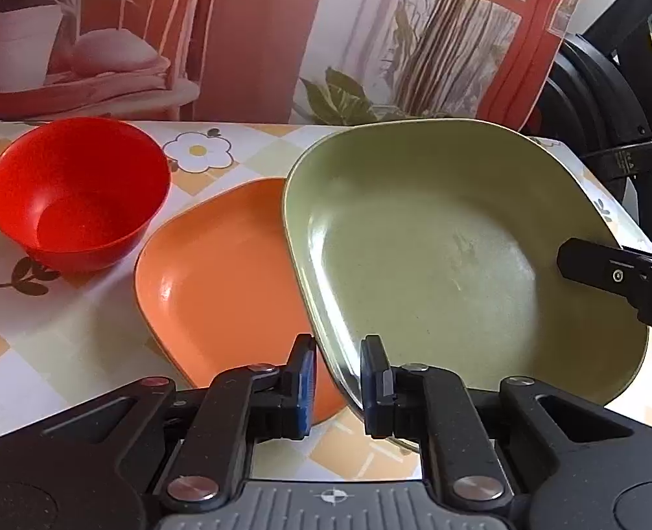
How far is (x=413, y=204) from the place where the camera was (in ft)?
0.69

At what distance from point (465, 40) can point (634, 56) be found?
32.1 centimetres

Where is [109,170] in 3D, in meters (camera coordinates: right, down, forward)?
(-0.151, -0.064, 0.311)

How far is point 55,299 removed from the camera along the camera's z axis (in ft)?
0.87

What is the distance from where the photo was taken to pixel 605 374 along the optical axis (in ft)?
0.57

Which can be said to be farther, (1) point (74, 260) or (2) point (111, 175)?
(2) point (111, 175)

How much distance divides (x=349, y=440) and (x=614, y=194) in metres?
0.68

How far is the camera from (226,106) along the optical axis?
0.53m

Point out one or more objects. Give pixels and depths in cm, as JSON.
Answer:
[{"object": "orange plate", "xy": [214, 272], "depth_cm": 29.7}, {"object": "green square plate", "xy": [434, 246], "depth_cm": 20.3}]

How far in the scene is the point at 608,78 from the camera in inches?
25.65

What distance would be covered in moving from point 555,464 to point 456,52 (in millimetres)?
617

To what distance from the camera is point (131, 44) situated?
16.75 inches

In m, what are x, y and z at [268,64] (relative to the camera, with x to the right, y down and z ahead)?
(-0.065, -0.224, 0.509)

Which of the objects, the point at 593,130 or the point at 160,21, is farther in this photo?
the point at 593,130

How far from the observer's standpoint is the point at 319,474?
250 millimetres

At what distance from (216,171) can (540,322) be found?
0.887 ft

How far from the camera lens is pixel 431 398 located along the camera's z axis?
92 millimetres
